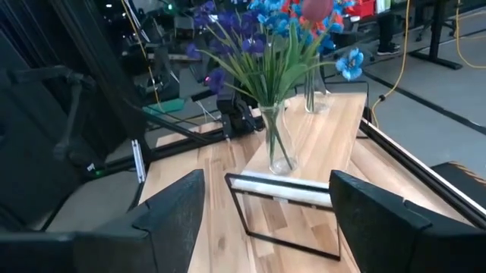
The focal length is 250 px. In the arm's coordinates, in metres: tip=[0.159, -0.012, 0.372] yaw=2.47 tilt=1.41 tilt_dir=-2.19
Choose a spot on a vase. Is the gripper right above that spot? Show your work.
Vase: at (282, 158)
Going straight down, the gripper lands: below the image
Error right in the image ≈ -0.001 m
Error up in the image ≈ 0.300 m
Image right, in the arm's axes = (cos(yaw), sin(yaw)) = (cos(2.47), sin(2.47)) = (-0.783, 0.622)
Image up, in the arm's axes = (-sin(yaw), cos(yaw)) = (-0.622, -0.783)
Move = error right × image right + error up × image up = -0.001 × (-0.783, 0.622) + 0.300 × (-0.622, -0.783) = (-0.186, -0.236) m
Target = tip + move = (0.159, -0.012) + (-0.186, -0.236) = (-0.027, -0.248) m
Distance to move = √((-0.186)² + (-0.236)²) = 0.300 m
Lined up (within 0.02 m)? 0.300 ≥ 0.02, so no
